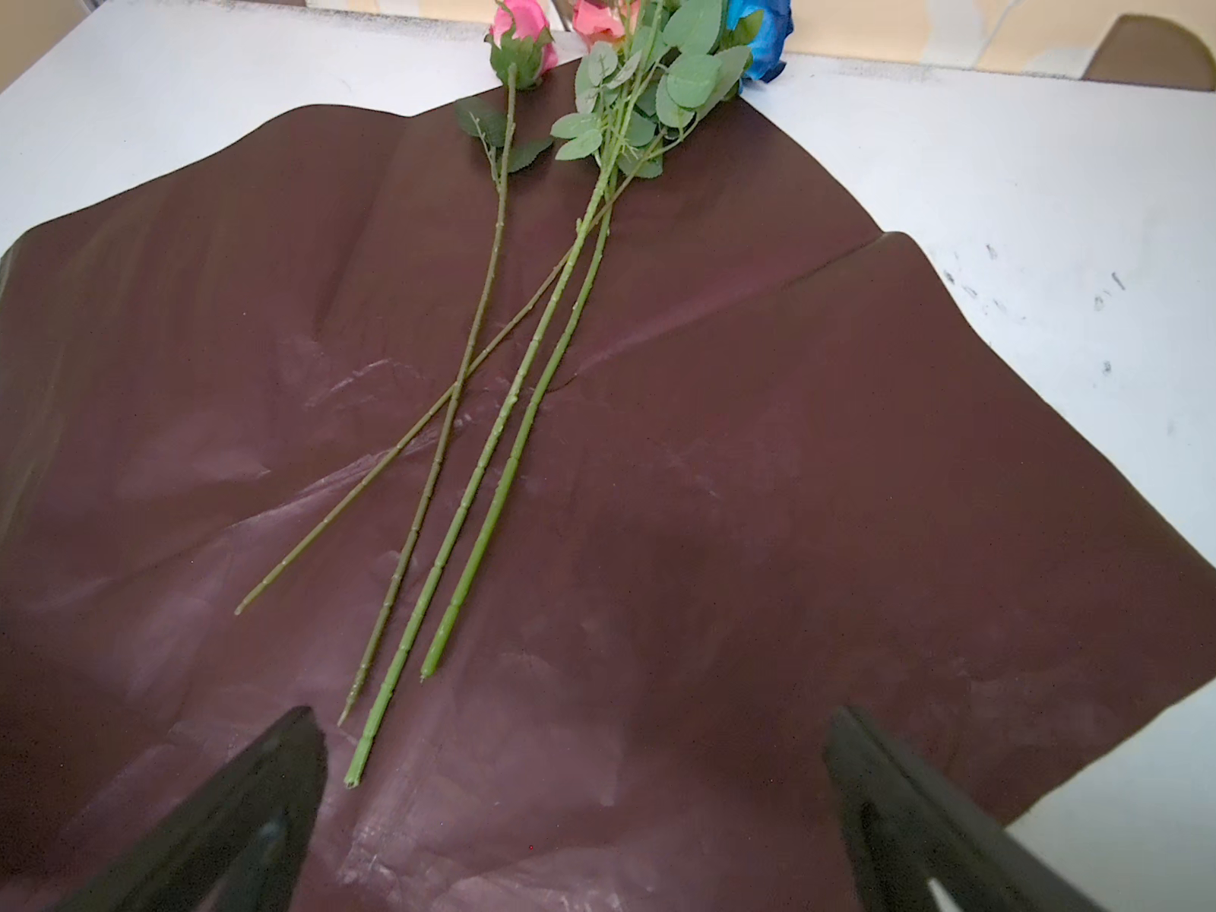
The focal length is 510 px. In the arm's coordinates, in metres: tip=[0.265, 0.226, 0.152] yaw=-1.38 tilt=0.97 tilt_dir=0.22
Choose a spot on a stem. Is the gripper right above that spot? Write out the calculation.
Stem: at (551, 368)
Spot straight below the gripper: (582, 742)
Gap right in the image ≈ -0.015 m
Gap up in the image ≈ 0.178 m
Image right, in the arm's axes = (cos(yaw), sin(yaw)) = (cos(-1.38), sin(-1.38)) = (0.190, -0.982)
Image up, in the arm's axes = (-sin(yaw), cos(yaw)) = (0.982, 0.190)
Move = gap right * image right + gap up * image up = -0.015 * (0.190, -0.982) + 0.178 * (0.982, 0.190) = (0.172, 0.049) m
Target = tip + move = (0.265, 0.226) + (0.172, 0.049) = (0.437, 0.275) m
Distance to move = sqrt(0.172^2 + 0.049^2) = 0.179 m
Lined up (within 0.02 m)? 0.179 >= 0.02, so no
